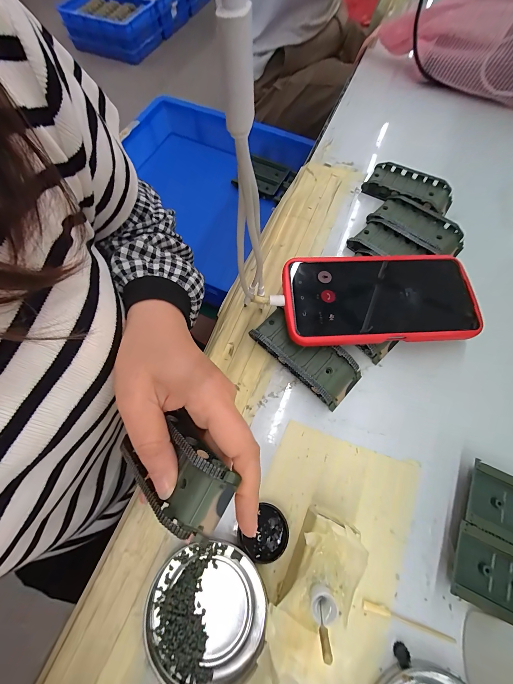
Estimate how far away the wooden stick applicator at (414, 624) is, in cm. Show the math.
Edges: (362, 606), (454, 638)
True size ≈ 6.4 cm
Size in pixels = √((454 - 362)² + (638 - 606)²) = 97 px
Focal length ≈ 270 px
Distance = focal length · true size / size in pixels = 270 · 6.4 / 97 = 17.8 cm
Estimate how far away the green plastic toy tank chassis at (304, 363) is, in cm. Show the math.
Edges: (268, 316), (350, 391)
True size ≈ 9.8 cm
Size in pixels = √((350 - 268)² + (391 - 316)²) = 111 px
Distance = focal length · true size / size in pixels = 270 · 9.8 / 111 = 23.8 cm
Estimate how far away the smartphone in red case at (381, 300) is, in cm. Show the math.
Edges: (284, 304), (475, 297)
True size ≈ 16.9 cm
Size in pixels = √((475 - 284)² + (304 - 297)²) = 191 px
Distance = focal length · true size / size in pixels = 270 · 16.9 / 191 = 23.9 cm
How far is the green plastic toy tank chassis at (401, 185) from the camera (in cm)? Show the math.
Edges: (370, 175), (451, 202)
True size ≈ 10.0 cm
Size in pixels = √((451 - 370)² + (202 - 175)²) = 85 px
Distance = focal length · true size / size in pixels = 270 · 10.0 / 85 = 31.8 cm
